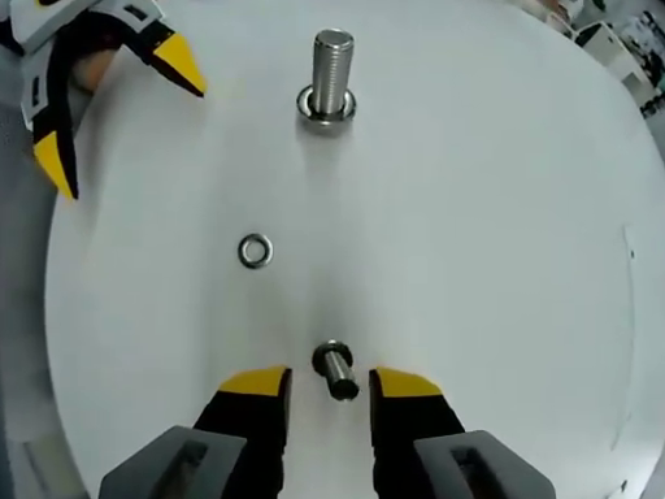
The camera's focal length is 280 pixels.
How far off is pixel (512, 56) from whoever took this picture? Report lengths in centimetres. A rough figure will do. 21 centimetres
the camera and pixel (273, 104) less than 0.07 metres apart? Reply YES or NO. NO
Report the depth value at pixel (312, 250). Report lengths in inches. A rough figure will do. 6 inches
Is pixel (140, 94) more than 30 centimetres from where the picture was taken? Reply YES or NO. NO
